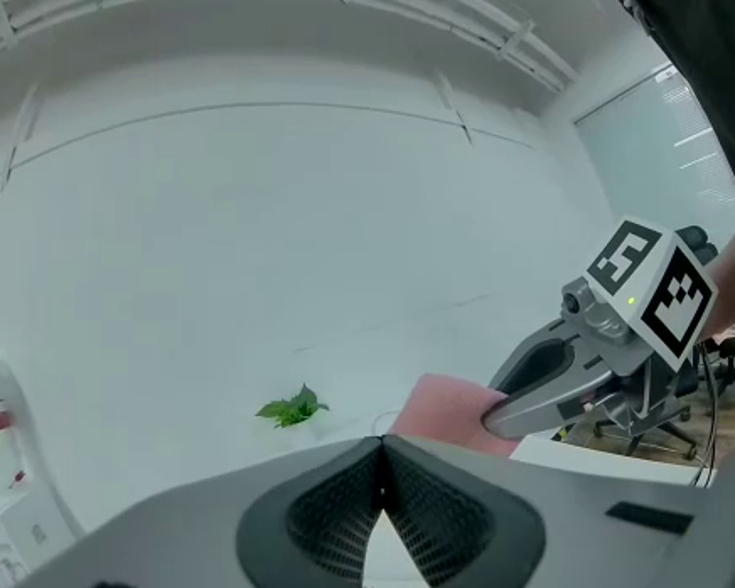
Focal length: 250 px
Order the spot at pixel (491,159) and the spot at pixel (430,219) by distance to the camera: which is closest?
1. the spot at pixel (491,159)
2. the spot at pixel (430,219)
2
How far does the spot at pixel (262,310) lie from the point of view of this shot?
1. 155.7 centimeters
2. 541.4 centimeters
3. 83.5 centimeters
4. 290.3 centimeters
3
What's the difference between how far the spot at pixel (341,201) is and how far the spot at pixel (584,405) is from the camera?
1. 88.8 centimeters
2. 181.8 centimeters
1
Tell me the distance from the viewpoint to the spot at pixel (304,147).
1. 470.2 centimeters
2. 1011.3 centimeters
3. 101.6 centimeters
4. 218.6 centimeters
3
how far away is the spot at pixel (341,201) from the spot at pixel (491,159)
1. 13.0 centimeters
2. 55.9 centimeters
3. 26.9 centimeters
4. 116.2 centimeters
4
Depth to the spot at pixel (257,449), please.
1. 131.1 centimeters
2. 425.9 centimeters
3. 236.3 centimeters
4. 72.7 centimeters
4
